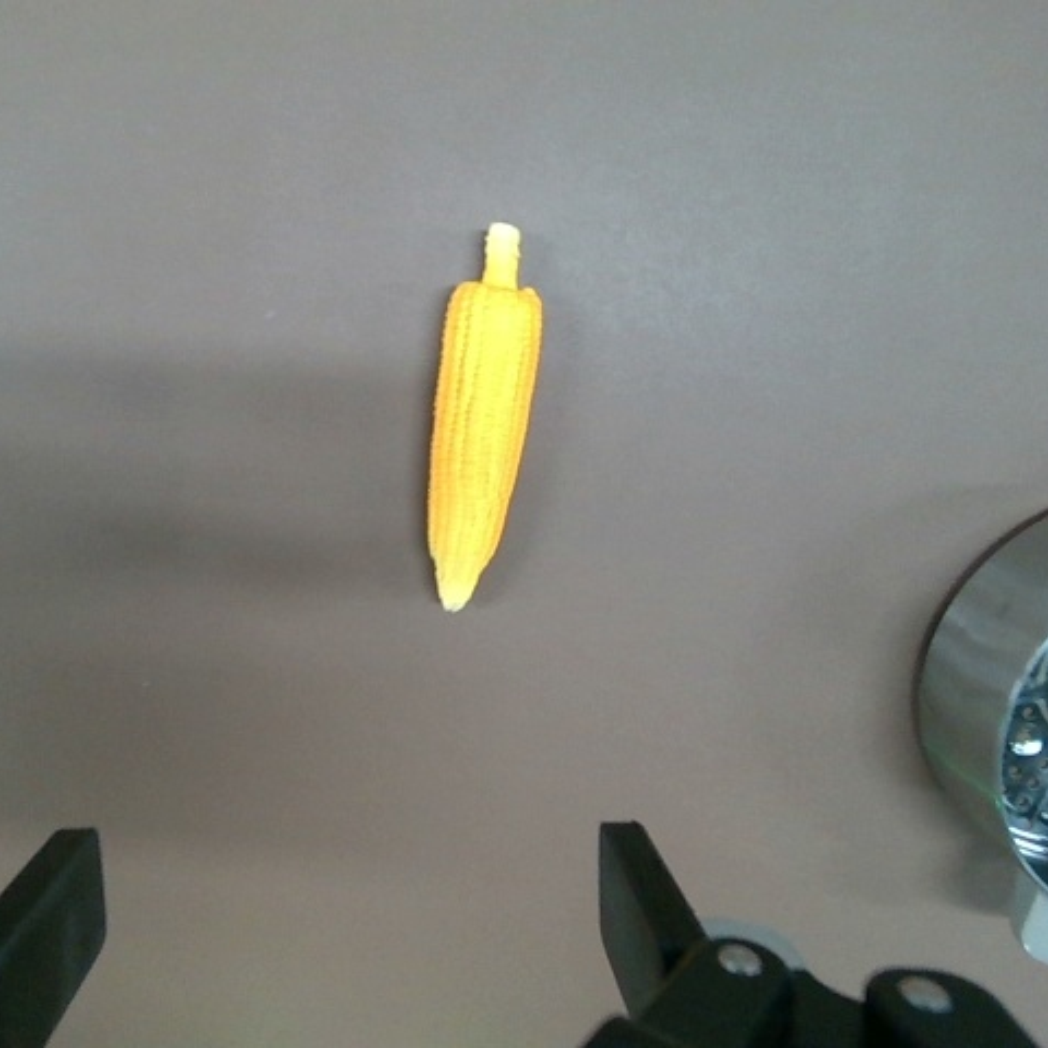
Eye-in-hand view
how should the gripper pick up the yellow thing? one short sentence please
close the jaws gently across its narrow sides near the middle.
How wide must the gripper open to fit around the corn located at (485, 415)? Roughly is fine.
Roughly 0.05 metres
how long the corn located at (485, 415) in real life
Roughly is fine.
Roughly 0.21 metres
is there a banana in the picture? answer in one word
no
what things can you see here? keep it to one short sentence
there's an ear of corn, part of a shiny metal container, and the black gripper fingers on a grayish surface.
